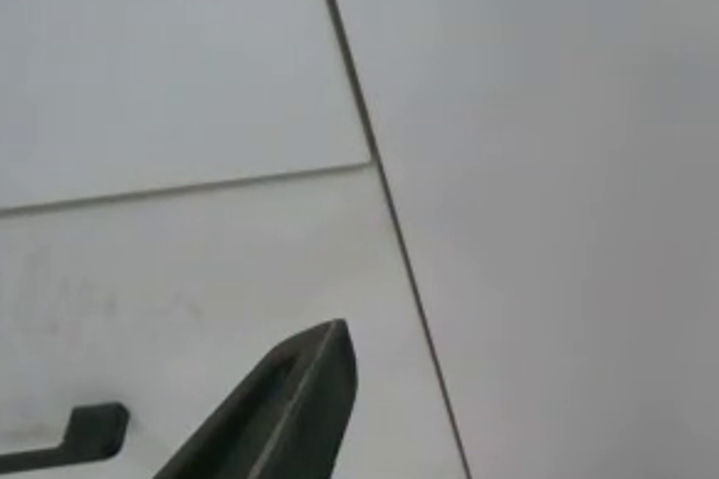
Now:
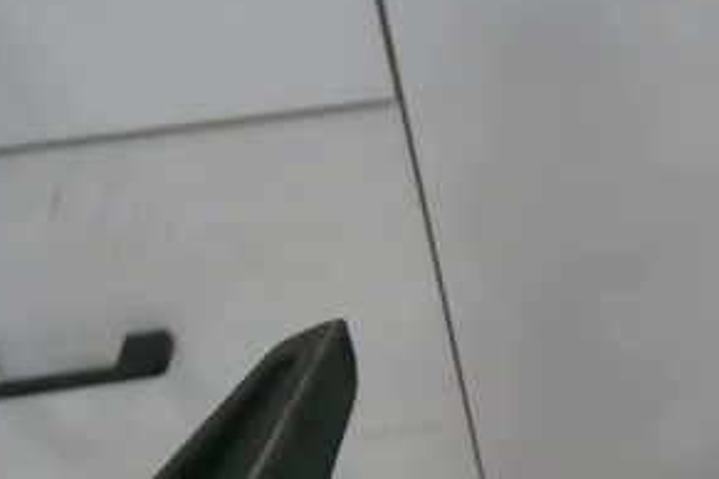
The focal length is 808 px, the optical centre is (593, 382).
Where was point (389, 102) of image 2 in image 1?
[363, 166]
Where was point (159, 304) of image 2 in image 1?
[106, 378]
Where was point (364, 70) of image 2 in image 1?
[330, 130]
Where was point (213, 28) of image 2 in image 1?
[137, 86]
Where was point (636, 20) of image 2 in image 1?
[669, 69]
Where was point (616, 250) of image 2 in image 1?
[637, 315]
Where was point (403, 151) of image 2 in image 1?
[384, 218]
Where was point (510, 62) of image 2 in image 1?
[511, 119]
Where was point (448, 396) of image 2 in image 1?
[445, 458]
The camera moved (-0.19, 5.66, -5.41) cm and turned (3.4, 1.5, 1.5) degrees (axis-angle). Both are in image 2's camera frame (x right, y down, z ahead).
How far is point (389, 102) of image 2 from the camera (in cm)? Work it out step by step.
In image 1: (363, 166)
Lens distortion: small
With the camera's turn undone = (363, 166) rotated by (-3.4, -1.5, -1.5) degrees = (338, 221)
Parallax in y = 221 - 102 = 119 px
Pixels from centre = 221 - 382 = -161 px
Depth = (focal length × move down - pixels from centre × move ahead) / parallax = (808 × 5.66 - (-161) × (-5.41)) / 119 = (4573.28 - 871.01) / 119 = 3702.27 / 119 = 31.1 cm
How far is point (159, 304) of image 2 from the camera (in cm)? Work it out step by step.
In image 1: (106, 378)
Lens distortion: small
With the camera's turn undone = (106, 378) rotated by (-3.4, -1.5, -1.5) degrees = (76, 440)
Parallax in y = 440 - 304 = 136 px
Pixels from centre = 440 - 382 = 58 px
Depth = (focal length × move down - pixels from centre × move ahead) / parallax = (808 × 5.66 - 58 × (-5.41)) / 136 = (4573.28 - (-313.78)) / 136 = 4887.06 / 136 = 35.9 cm
